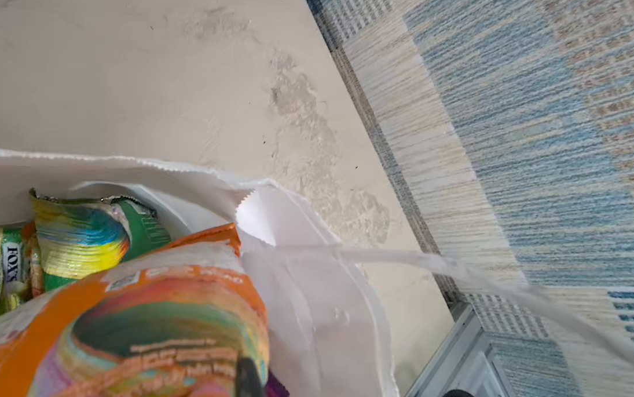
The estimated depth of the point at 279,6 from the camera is 56.0cm.
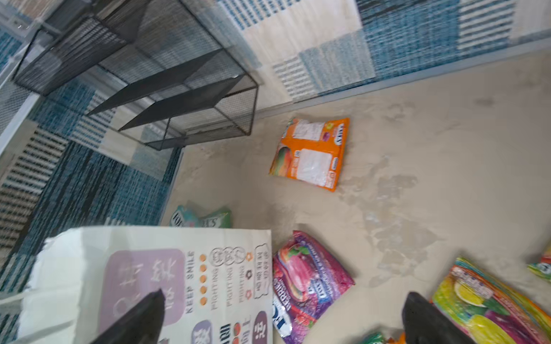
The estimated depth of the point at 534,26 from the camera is 36.2cm.
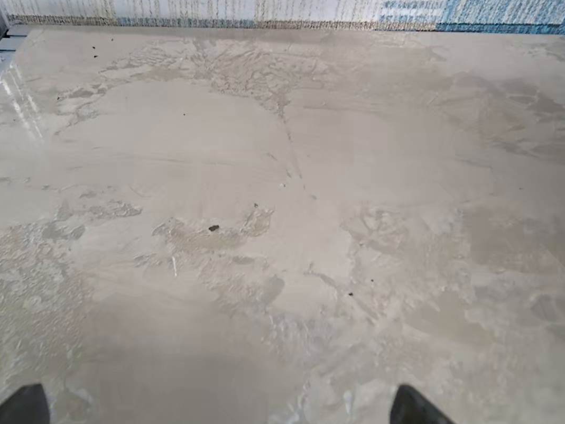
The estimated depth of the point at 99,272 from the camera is 18.2cm.
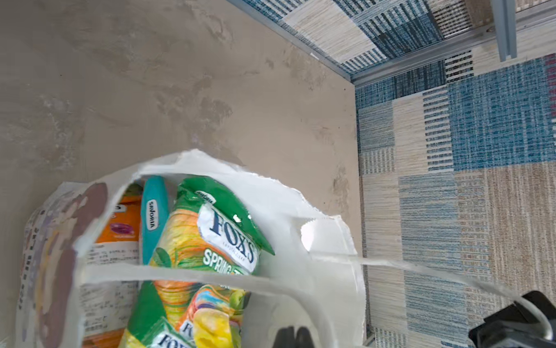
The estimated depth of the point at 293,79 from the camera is 61.9cm.
